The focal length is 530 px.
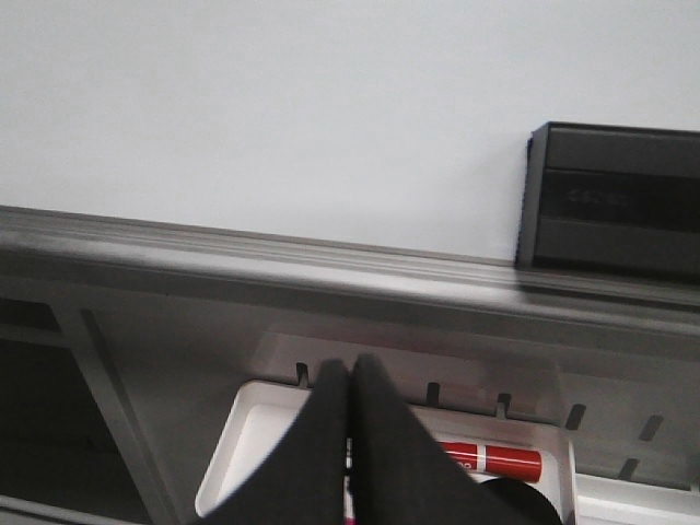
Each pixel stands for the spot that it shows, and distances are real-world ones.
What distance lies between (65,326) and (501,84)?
30.6 centimetres

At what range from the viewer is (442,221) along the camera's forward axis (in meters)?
0.23

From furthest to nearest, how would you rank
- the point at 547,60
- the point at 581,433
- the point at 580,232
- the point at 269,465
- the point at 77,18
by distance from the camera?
1. the point at 581,433
2. the point at 77,18
3. the point at 547,60
4. the point at 580,232
5. the point at 269,465

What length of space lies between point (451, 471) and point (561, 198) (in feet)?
0.48

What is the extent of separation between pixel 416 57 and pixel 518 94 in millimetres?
46

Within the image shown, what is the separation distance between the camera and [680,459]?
0.34 m

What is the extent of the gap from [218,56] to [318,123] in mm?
55

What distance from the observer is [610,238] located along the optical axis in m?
0.20

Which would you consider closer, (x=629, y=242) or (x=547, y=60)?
(x=629, y=242)

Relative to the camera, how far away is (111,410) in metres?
0.40

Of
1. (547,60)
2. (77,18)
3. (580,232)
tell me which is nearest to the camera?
(580,232)

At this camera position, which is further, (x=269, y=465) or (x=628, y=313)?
(x=628, y=313)

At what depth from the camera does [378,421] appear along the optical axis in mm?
86

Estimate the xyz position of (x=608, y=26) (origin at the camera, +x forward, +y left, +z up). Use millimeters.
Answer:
(217, -102, 90)

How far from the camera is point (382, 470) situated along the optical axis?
0.07 meters

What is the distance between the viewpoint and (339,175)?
9.20 inches

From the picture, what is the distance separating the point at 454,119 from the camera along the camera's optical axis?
8.91 inches

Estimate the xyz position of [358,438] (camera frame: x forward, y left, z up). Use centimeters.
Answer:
(9.2, -0.1, -3.2)

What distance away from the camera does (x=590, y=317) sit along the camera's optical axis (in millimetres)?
204

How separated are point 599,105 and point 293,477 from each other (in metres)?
0.20

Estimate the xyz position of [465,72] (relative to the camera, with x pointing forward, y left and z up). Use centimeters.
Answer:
(22.5, -4.6, 7.5)

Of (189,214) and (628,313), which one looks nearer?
(628,313)

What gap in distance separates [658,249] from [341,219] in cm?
12.4
